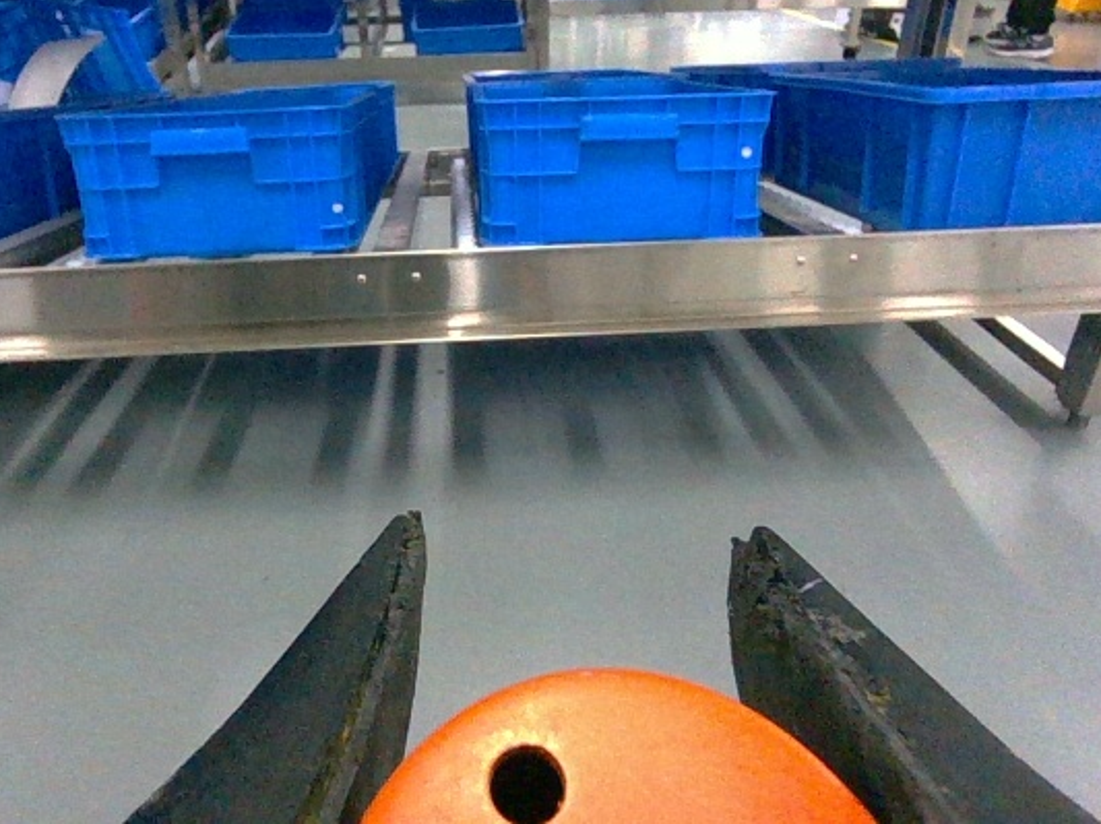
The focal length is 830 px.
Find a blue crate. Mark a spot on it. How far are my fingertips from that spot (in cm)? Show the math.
Where the fingertips would meet: at (546, 534), depth ≈ 10.1 cm
Blue crate: at (587, 157), depth ≈ 90.3 cm
Ahead = object depth − fingertip depth = 90.3 − 10.1 = 80.2 cm
Right of the fingertips ≈ 11.6 cm
Down from the fingertips ≈ -22.8 cm
Distance = √(ahead² + right² + down²) = √(80.2² + 11.6² + (-22.8)²) = 84.2 cm
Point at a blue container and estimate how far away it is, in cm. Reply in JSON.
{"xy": [250, 172], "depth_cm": 92.6}
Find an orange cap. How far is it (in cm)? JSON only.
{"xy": [591, 746], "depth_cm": 6.4}
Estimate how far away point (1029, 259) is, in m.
0.894
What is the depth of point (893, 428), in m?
1.183
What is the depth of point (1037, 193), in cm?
90.7
